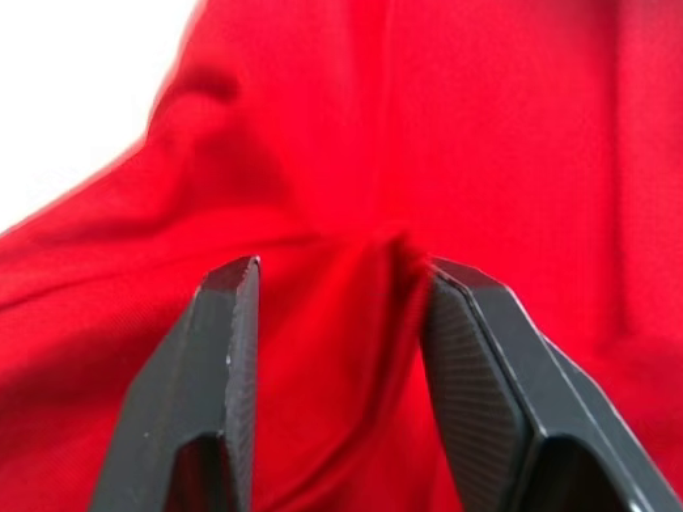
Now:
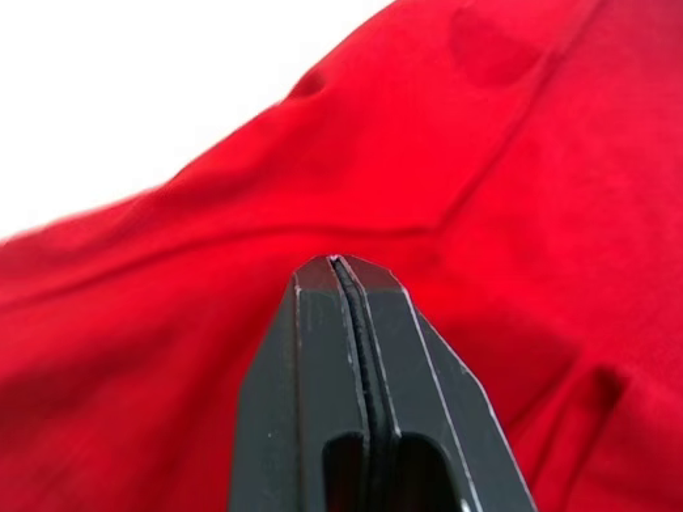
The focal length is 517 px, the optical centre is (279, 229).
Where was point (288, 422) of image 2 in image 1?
on the gripper
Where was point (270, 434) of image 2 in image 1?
on the gripper
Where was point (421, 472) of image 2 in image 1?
on the gripper
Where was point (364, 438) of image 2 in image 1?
on the gripper
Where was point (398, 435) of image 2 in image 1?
on the gripper
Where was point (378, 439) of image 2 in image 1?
on the gripper
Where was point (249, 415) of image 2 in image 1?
on the gripper
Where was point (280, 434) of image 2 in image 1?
on the gripper
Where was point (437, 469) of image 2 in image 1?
on the gripper
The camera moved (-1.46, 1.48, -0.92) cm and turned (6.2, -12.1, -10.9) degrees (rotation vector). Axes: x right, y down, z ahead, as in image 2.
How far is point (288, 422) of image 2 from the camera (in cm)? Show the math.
Same point in image 1: it moves with the camera, so can't triangulate
Depth ≈ 5.8 cm
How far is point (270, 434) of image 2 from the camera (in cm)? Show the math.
Same point in image 1: it moves with the camera, so can't triangulate
Depth ≈ 5.7 cm
